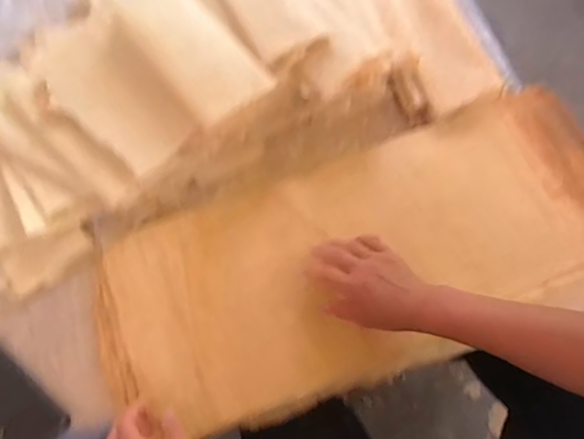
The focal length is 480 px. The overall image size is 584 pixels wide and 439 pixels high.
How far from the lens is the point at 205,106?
63.8 cm

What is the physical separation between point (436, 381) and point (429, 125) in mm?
586

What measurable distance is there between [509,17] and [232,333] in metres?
1.433

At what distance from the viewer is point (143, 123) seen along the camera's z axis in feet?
2.133

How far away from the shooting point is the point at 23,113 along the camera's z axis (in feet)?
2.287

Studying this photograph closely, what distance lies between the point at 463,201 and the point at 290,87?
0.287 m

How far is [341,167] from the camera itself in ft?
2.299

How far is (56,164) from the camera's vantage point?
0.672 metres

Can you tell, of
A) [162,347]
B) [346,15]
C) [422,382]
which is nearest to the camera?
[162,347]

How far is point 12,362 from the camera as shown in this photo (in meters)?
0.618

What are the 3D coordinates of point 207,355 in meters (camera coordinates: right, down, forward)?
(-0.104, 0.169, 0.587)

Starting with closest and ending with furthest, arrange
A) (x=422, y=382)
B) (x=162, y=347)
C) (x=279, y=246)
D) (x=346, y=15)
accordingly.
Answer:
(x=162, y=347)
(x=279, y=246)
(x=346, y=15)
(x=422, y=382)

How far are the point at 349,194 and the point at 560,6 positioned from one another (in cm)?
125.8

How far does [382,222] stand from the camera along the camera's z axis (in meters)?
0.655

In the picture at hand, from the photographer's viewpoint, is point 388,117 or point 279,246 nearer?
point 279,246

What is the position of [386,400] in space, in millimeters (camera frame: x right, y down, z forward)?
(208, 396, 1023)

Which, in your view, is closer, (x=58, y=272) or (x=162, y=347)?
(x=162, y=347)

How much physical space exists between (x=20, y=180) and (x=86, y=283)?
17.5cm

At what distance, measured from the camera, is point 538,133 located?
0.694 m

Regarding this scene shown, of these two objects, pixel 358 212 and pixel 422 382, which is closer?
pixel 358 212

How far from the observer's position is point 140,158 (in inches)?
25.16

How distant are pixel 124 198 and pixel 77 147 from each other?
0.098m

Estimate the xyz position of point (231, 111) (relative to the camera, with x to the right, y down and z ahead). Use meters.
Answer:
(-0.079, -0.142, 0.643)
